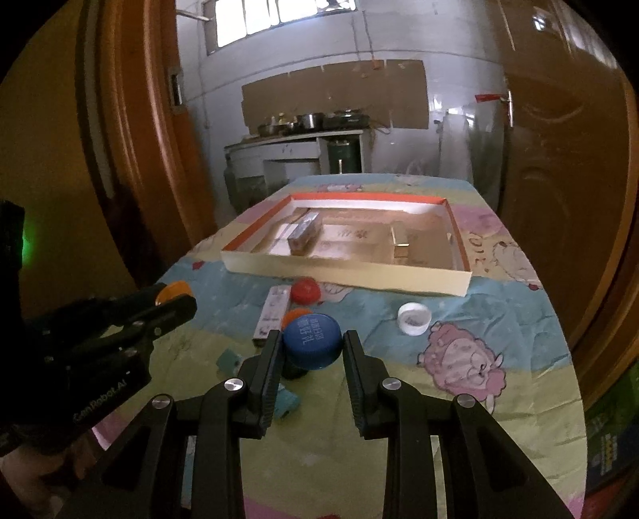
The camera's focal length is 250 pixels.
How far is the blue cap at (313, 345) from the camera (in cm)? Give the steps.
Real size ≈ 2.8 cm
Edges: (306, 314), (320, 369)
Size in pixels = √((320 - 306)² + (369 - 314)²) = 57 px
Depth = focal length × real size / size in pixels = 250 × 2.8 / 57 = 12.3 cm
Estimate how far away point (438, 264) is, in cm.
27.2
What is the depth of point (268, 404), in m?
0.075
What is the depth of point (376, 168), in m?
2.028
